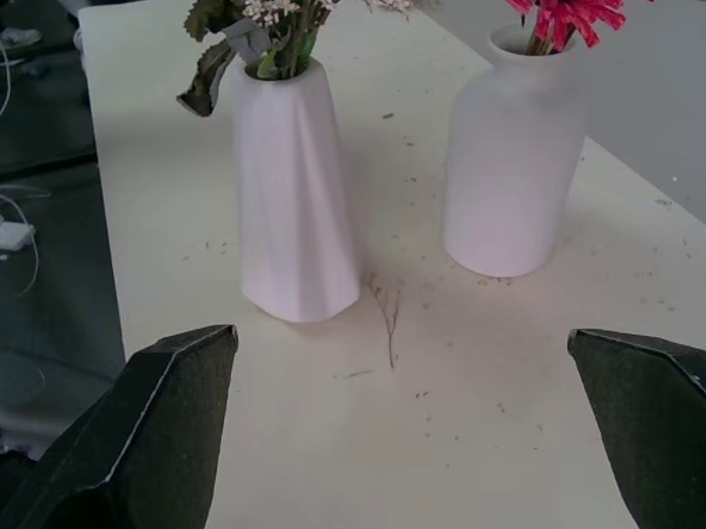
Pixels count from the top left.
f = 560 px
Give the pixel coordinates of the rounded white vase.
(514,164)

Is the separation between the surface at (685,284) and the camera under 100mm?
No

